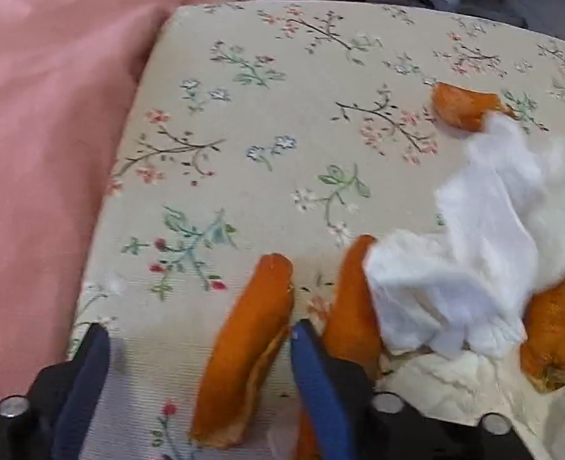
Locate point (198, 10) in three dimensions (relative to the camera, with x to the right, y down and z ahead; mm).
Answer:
(-52, -155, 236)

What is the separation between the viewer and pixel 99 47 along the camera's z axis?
179 millimetres

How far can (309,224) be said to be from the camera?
149 mm

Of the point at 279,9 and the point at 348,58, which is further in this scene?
the point at 279,9

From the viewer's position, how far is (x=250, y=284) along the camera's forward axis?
0.124 metres

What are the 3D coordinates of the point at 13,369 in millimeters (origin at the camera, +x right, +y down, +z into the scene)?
(-89, 49, 101)

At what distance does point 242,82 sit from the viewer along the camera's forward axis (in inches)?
7.55

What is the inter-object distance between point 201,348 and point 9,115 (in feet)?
0.434

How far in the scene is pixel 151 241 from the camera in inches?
5.50

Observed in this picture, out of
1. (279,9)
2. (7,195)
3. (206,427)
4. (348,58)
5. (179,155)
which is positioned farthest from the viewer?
(279,9)

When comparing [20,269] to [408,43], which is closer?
[20,269]

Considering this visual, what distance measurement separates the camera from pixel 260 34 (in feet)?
0.715

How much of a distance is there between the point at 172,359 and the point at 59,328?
4.4 cm

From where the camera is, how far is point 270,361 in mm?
117

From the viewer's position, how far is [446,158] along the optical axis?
0.172 m

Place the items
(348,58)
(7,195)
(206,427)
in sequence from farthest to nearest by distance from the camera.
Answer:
(348,58) > (7,195) > (206,427)

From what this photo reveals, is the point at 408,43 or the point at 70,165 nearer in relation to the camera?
the point at 70,165

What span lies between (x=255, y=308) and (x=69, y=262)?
2.91 inches

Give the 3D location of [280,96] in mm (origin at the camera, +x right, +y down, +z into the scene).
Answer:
(1, -67, 187)

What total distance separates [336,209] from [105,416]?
4.49 inches

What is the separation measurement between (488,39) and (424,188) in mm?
174

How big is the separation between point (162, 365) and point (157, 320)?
0.052 ft

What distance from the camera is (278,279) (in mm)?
124
